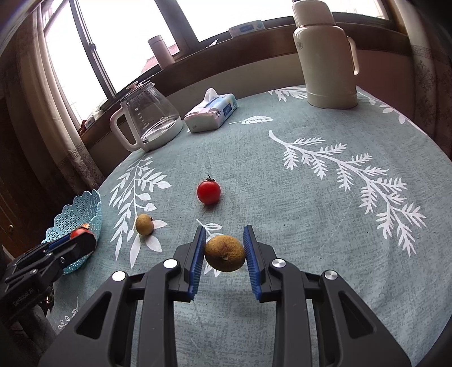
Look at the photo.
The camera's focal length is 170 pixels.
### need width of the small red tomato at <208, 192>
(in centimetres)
3.0 cm

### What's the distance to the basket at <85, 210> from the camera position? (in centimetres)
30.4 cm

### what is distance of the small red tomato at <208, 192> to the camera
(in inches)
8.1 in

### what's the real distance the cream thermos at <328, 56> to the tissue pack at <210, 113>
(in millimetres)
284 mm

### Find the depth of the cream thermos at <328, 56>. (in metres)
0.215 m

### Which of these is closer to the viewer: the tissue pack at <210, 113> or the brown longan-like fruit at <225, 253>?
The brown longan-like fruit

